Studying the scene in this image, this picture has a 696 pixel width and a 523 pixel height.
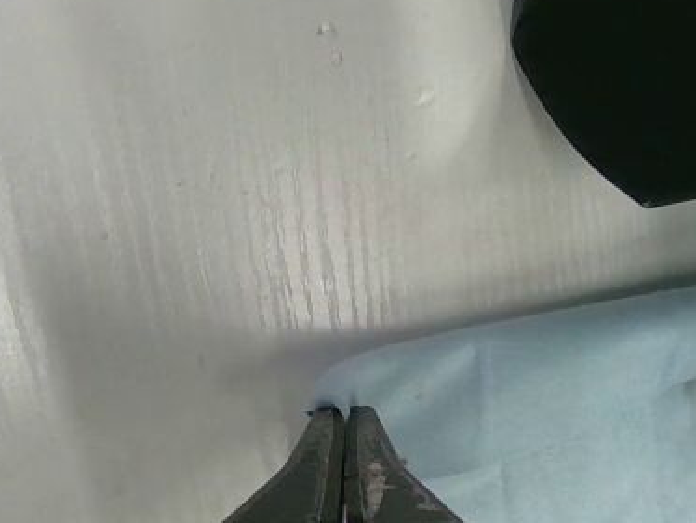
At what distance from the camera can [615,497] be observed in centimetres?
19.0

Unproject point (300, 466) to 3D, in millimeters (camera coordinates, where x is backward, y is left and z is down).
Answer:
(-105, 7, 30)

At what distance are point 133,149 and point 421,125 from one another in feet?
0.20

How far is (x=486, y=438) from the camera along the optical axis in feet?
0.54

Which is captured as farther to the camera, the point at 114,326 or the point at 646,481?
the point at 646,481

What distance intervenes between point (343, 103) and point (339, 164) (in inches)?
0.48

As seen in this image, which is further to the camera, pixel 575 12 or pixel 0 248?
pixel 575 12

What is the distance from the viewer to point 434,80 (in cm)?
15.8

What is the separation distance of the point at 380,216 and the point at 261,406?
48 mm

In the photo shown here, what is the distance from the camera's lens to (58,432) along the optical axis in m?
0.14

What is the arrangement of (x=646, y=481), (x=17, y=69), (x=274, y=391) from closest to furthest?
(x=17, y=69), (x=274, y=391), (x=646, y=481)

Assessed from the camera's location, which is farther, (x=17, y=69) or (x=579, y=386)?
(x=579, y=386)

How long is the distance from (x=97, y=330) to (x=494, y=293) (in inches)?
3.46

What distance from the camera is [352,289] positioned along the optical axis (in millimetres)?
157

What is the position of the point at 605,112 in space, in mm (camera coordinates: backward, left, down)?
(-154, -54, -31)

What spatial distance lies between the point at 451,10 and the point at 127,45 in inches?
2.62

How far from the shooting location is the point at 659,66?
0.16m

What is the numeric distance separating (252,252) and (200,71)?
0.118 ft

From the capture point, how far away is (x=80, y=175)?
0.447 ft

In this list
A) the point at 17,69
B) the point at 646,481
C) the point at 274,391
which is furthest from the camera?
the point at 646,481

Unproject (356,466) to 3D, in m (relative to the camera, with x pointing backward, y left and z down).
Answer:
(-0.105, -0.001, 0.030)

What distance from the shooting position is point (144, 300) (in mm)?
143

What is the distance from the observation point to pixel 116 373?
143 millimetres
